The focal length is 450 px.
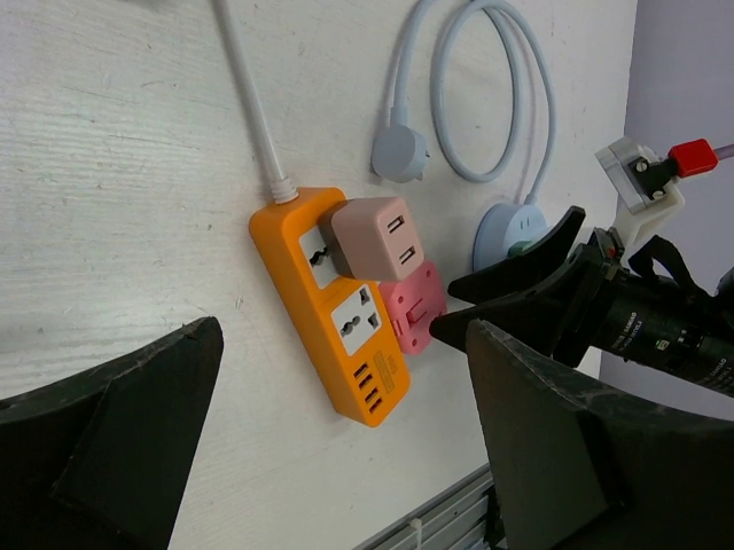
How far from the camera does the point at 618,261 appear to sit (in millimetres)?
273

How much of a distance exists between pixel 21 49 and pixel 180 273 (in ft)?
0.36

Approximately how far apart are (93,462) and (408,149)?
9.98 inches

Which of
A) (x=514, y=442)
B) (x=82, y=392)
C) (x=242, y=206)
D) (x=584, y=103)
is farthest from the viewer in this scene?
(x=584, y=103)

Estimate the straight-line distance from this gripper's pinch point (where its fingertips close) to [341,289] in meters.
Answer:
0.11

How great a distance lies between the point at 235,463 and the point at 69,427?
0.21m

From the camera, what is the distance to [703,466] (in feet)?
0.16

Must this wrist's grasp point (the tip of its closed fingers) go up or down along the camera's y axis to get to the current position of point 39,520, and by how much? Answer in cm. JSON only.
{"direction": "down", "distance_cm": 2.1}

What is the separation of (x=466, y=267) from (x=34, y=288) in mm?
325

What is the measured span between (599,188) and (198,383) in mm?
653

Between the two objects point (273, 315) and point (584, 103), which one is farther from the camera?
point (584, 103)

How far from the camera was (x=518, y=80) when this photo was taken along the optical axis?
431mm

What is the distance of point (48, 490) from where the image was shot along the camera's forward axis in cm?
6.9

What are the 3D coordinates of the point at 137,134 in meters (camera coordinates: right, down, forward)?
(-0.101, -0.066, 0.205)

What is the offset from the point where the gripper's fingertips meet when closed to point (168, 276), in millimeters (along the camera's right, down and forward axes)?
(-89, -18, 73)

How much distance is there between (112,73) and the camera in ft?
0.64

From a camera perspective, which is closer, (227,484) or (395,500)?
(227,484)

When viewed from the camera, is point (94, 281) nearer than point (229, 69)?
Yes

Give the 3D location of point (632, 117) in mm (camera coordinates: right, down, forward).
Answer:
(435, -257, 706)

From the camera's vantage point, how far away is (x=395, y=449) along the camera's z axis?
1.212 ft

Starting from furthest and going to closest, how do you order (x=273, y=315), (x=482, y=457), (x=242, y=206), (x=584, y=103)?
(x=584, y=103) → (x=482, y=457) → (x=273, y=315) → (x=242, y=206)

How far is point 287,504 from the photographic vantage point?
0.967 feet

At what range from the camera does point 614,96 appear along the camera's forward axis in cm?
63.2

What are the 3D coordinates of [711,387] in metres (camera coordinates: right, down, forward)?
(0.229, 0.070, 0.289)

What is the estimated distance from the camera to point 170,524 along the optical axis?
0.11m

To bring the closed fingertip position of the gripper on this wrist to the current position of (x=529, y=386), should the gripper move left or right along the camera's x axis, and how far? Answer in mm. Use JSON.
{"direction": "right", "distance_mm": 41}

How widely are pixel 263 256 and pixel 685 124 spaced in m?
0.71
